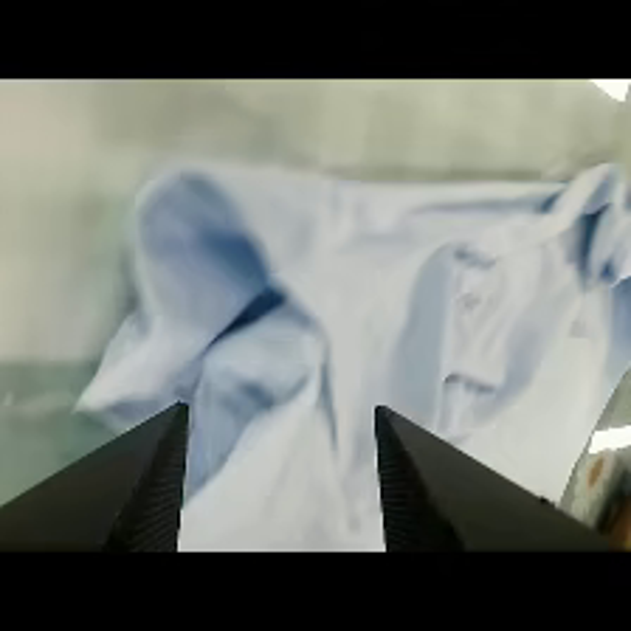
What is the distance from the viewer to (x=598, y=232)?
0.587 m

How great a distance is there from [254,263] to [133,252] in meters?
0.066

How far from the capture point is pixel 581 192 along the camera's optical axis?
0.555 m

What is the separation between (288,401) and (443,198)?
0.165m

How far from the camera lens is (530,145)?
0.477m

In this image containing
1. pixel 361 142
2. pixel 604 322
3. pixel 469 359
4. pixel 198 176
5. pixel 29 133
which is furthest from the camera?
pixel 604 322

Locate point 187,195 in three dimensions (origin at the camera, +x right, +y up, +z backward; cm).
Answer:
(-4.5, 5.5, -28.4)

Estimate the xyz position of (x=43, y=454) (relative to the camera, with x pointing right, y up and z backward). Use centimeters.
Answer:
(-9.9, -5.1, -26.9)

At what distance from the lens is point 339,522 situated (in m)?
0.429

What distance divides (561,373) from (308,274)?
36.9 cm

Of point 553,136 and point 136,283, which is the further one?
point 553,136

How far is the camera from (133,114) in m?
0.258

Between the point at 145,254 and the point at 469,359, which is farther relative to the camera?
the point at 469,359

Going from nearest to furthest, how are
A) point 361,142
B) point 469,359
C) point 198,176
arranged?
point 198,176, point 361,142, point 469,359

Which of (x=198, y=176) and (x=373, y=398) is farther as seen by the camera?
(x=373, y=398)

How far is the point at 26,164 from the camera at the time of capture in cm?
23.5

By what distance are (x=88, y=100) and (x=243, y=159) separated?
0.254 feet

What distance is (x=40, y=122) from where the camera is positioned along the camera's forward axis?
234 mm

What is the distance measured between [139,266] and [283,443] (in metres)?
0.135

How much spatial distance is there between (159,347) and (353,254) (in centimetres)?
12.9

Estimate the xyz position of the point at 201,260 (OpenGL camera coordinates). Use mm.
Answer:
(-41, 29, -298)

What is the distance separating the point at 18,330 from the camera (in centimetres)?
24.8

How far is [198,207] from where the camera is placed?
29.0cm
